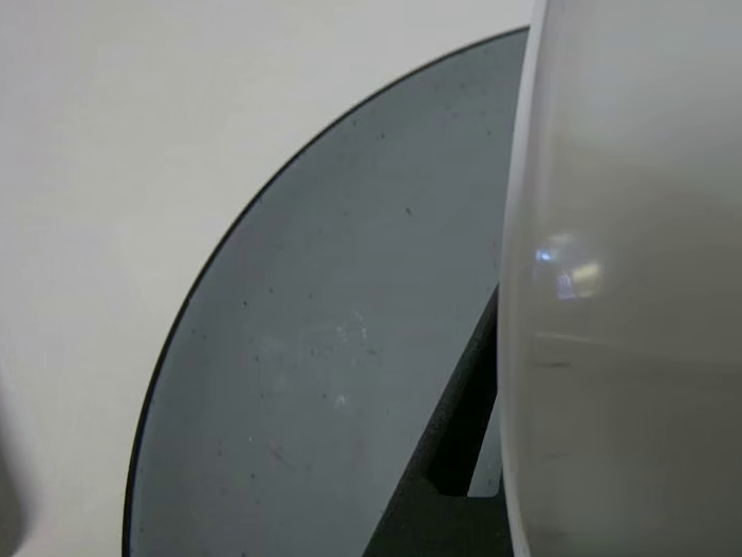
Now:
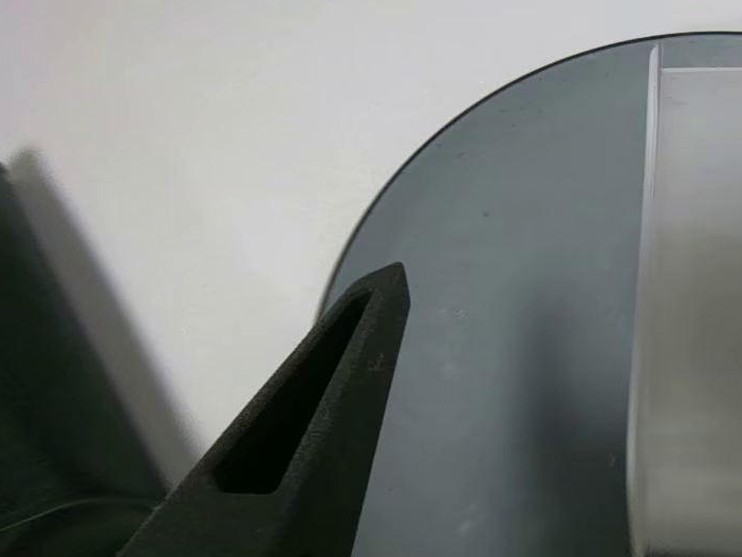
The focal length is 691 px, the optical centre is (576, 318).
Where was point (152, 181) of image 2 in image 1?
[22, 141]
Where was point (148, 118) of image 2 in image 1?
[31, 68]
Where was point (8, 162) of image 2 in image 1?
out of view
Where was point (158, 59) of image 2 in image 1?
[55, 1]
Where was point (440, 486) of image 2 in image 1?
[315, 554]
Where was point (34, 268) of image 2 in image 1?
out of view
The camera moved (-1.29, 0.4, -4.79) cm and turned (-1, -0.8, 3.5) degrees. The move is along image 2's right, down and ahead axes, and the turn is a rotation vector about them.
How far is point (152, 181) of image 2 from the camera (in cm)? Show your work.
Same point in image 1: (22, 141)
Lens distortion: small
Without the rotation = (22, 141) rotated by (1, 0.8, -3.5) degrees = (25, 164)
Parallax in x = 25 - 152 = -127 px
Pixels from centre = 25 - 576 = -551 px
Depth = (focal length × move right - pixels from centre × move ahead) / parallax = (691 × (-1.29) - (-551) × (-4.79)) / (-127) = (-891.39 - 2639.29) / (-127) = -3530.68 / (-127) = 27.8 cm
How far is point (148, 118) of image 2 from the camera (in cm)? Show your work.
Same point in image 1: (31, 68)
Lens distortion: small
Without the rotation = (31, 68) rotated by (1, 0.8, -3.5) degrees = (29, 91)
Parallax in x = 29 - 148 = -119 px
Pixels from centre = 29 - 576 = -547 px
Depth = (focal length × move right - pixels from centre × move ahead) / parallax = (691 × (-1.29) - (-547) × (-4.79)) / (-119) = (-891.39 - 2620.13) / (-119) = -3511.52 / (-119) = 29.5 cm
